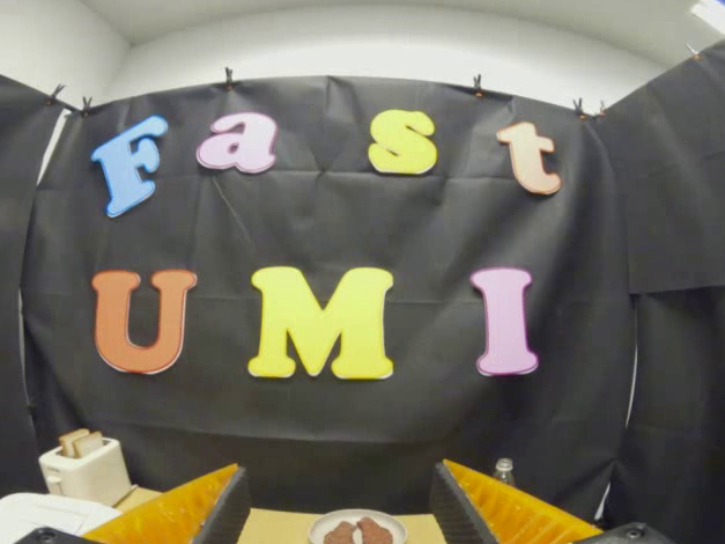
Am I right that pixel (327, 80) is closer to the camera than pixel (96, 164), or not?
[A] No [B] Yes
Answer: A
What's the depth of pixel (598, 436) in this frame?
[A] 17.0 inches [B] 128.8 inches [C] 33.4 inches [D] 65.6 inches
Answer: C
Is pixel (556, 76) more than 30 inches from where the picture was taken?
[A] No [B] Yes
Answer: B
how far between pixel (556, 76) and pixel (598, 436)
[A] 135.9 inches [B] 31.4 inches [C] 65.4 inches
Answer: C
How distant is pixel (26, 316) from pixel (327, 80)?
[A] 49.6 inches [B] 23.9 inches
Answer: A
